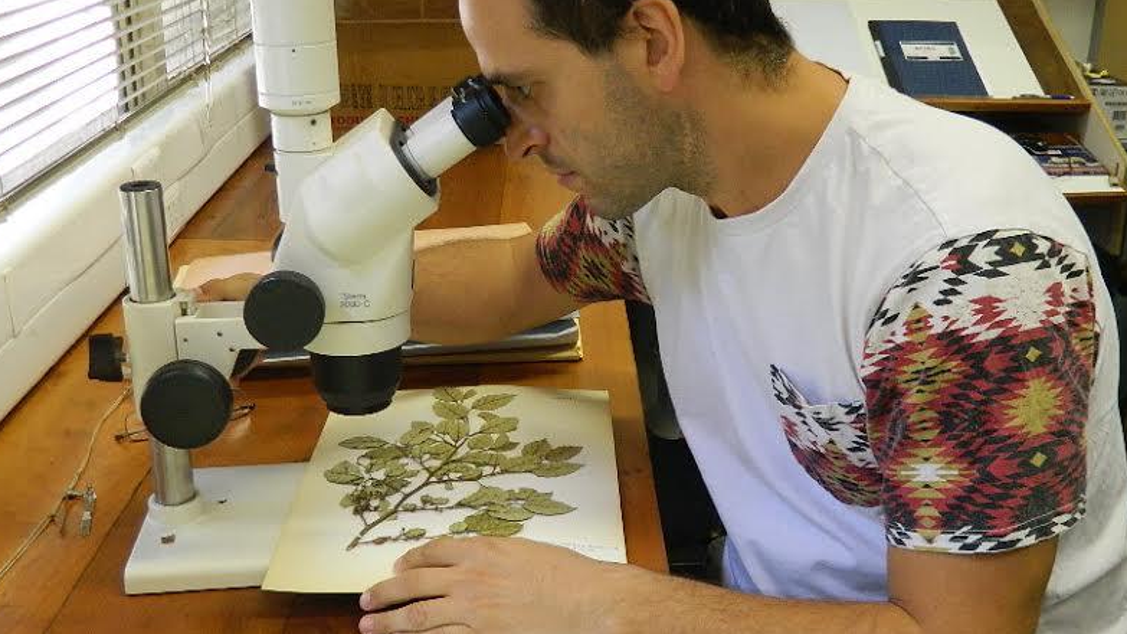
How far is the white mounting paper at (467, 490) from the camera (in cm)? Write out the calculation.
Endpoints: (267, 567), (624, 524)
Actual size: about 31.0 cm
Apparent size = sqrt((624 - 267)^2 + (567 - 524)^2) = 360 px
Focal length: about 1200 px
Distance = focal length * actual size / apparent size = 1200 * 31.0 / 360 = 103.3 cm
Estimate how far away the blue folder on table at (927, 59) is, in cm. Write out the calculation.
Endpoints: (868, 22), (986, 96)
Actual size: about 31.5 cm
Apparent size = sqrt((986 - 868)^2 + (96 - 22)^2) = 139 px
Distance = focal length * actual size / apparent size = 1200 * 31.5 / 139 = 271.9 cm
